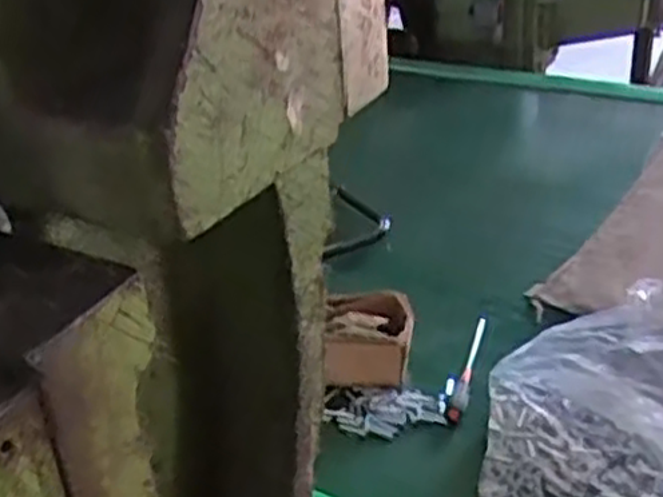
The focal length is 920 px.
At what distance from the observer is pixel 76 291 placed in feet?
0.491

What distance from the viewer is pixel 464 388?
0.927 m

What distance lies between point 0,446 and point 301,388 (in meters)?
0.096

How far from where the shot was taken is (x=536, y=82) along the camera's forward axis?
67.93 inches

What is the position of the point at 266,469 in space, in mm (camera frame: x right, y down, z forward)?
(-16, 55, 230)

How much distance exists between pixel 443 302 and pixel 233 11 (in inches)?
37.25

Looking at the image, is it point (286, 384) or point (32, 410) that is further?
point (286, 384)

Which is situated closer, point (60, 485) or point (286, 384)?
point (60, 485)

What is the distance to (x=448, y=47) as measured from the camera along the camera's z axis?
219.4 cm

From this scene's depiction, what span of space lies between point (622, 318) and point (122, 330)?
774 millimetres

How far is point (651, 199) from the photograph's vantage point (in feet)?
3.409

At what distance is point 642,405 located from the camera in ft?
2.690

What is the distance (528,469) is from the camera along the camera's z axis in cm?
79.3

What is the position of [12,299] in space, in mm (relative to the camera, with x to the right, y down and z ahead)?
(-52, 8, 149)

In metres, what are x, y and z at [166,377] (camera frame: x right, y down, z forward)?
(-0.041, 0.032, 0.225)

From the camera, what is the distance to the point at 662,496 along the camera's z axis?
75.8 cm

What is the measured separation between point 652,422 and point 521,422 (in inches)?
4.37

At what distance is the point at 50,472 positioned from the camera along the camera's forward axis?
0.147 metres

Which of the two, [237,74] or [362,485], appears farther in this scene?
[362,485]

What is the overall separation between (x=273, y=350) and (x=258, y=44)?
0.081 m

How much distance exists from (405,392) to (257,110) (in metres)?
0.790

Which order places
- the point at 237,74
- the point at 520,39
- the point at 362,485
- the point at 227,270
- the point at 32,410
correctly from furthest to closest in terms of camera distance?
the point at 520,39, the point at 362,485, the point at 227,270, the point at 237,74, the point at 32,410

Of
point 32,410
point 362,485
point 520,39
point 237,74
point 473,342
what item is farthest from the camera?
point 520,39
